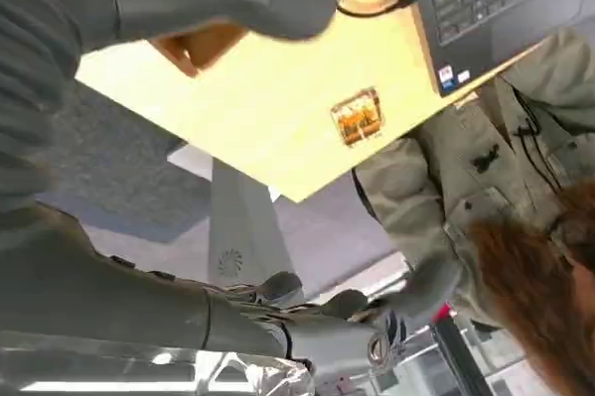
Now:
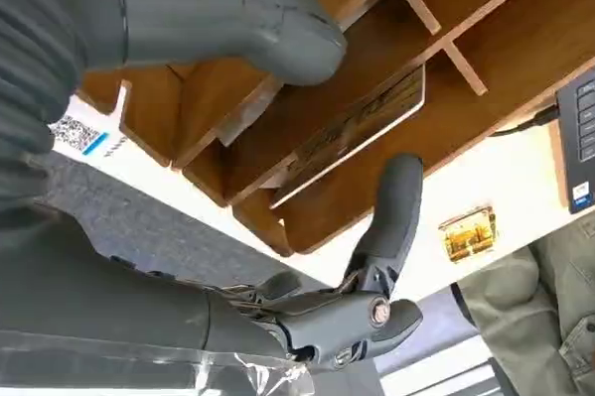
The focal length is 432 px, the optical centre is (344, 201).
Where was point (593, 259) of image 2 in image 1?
[469, 149]
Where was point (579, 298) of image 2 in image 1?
[459, 182]
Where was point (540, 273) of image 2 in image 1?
[428, 167]
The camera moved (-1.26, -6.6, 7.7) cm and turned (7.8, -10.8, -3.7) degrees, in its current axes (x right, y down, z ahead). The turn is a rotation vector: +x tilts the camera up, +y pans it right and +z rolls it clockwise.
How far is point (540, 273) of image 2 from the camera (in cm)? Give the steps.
In image 1: (428, 167)
Lens distortion: small
Corrected for the turn = (428, 167) rotated by (-7.8, 10.8, 3.7) degrees = (517, 234)
Shift in y = 234 - 273 = -39 px
Pixels from centre = 234 - 201 = 33 px
Depth = (focal length * move down - pixels from centre * move ahead) / shift = (432 * (-6.6) - 33 * 7.7) / (-39) = (-2851.2 - 254.1) / (-39) = -3105.3 / (-39) = 79.6 cm
